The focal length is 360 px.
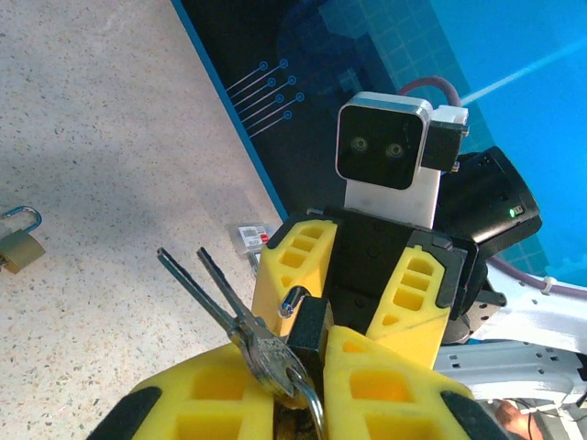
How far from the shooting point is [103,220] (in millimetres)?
335

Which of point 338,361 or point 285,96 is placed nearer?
point 338,361

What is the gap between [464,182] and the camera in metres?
0.242

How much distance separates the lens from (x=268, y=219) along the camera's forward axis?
0.651 m

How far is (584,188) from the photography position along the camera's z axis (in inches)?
23.63

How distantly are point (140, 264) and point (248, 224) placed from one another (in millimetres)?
240

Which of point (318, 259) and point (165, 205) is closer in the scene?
point (318, 259)

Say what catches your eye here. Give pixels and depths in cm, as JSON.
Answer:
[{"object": "brass padlock", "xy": [18, 246], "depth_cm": 24.9}]

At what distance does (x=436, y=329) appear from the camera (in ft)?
0.425

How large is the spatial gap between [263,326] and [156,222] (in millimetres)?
355

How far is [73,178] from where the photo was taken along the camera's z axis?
1.068 ft

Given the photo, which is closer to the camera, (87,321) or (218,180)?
(87,321)

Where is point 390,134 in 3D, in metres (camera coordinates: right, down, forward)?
(0.046, -0.040, 0.169)

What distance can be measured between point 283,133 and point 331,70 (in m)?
0.152

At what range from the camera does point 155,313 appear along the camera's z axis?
0.343m

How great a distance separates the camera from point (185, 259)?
1.356 ft

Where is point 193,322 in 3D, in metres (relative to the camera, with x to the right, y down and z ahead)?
(-0.107, 0.110, 0.381)

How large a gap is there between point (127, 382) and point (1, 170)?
19.4cm
